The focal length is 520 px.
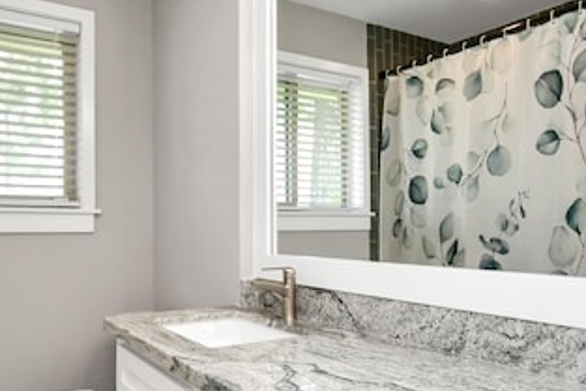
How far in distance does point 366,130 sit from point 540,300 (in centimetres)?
71

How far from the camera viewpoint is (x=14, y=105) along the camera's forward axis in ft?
7.62

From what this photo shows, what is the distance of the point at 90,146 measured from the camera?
2454 millimetres

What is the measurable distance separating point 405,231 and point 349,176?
286 millimetres

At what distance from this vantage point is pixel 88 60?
248cm

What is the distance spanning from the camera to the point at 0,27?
2327mm

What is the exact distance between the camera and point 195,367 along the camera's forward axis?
107cm

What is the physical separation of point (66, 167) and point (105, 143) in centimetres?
22

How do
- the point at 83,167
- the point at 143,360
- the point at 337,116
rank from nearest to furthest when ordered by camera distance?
the point at 143,360 → the point at 337,116 → the point at 83,167

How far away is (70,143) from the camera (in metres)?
2.46

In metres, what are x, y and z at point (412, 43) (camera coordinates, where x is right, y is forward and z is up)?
(0.32, 1.44, 0.40)

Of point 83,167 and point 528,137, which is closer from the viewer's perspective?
point 528,137

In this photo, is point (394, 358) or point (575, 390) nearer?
point (575, 390)

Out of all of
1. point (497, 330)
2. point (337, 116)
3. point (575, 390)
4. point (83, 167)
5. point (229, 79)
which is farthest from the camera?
point (83, 167)

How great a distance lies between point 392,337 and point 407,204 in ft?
1.16

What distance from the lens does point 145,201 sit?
2609 mm

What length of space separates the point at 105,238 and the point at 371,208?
4.95 feet

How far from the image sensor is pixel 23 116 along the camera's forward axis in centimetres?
234

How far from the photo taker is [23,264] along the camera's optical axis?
2274 mm

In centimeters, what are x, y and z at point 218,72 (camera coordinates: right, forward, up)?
(-30, 209, 49)

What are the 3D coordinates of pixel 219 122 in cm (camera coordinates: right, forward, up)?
(-29, 206, 28)

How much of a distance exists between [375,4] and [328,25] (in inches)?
8.4

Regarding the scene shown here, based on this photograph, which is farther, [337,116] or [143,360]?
[337,116]
